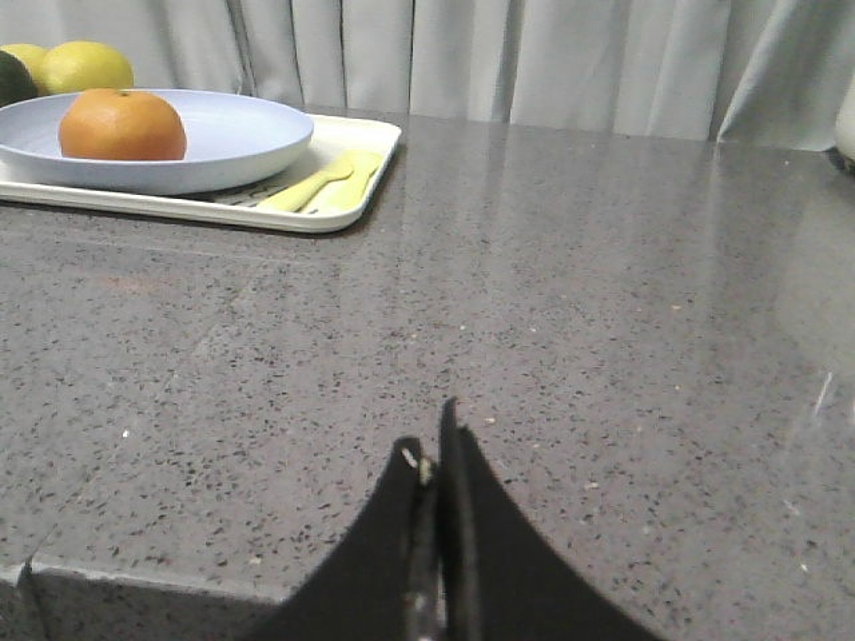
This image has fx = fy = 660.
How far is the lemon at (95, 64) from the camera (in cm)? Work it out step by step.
Real size ≈ 7.4 cm
Endpoints: (41, 69), (129, 62)
Size in the image = √((129 - 41)² + (69 - 62)²) = 88 px
Distance from the camera = focal length × real size / size in the image = 660 × 7.4 / 88 = 55.5 cm
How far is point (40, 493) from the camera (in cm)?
20.6
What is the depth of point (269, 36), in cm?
71.0
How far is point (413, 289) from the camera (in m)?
0.349
